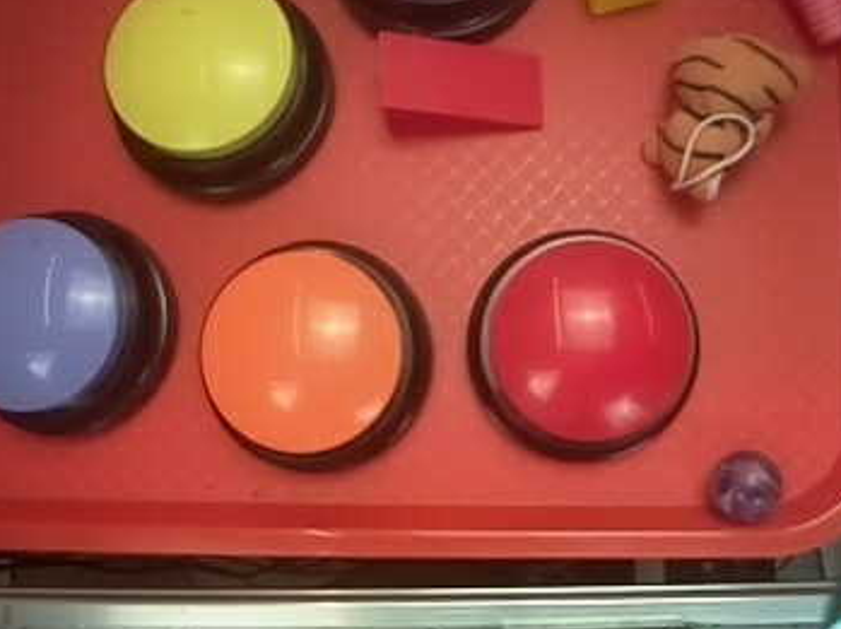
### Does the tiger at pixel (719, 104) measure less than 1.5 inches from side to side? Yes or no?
No

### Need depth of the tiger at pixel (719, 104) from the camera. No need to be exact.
29 centimetres

